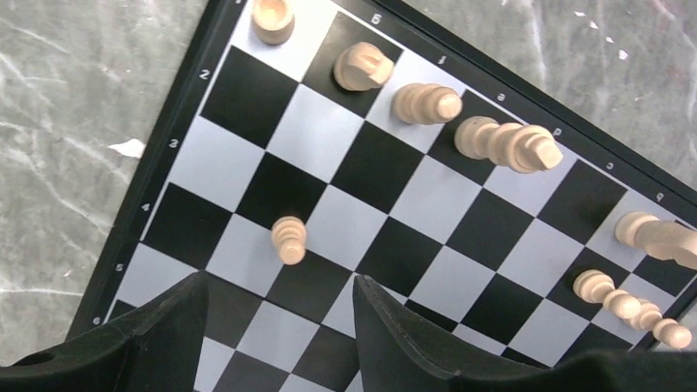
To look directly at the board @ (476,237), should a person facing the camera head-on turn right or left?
Left.

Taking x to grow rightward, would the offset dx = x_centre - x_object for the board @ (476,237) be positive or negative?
Negative.

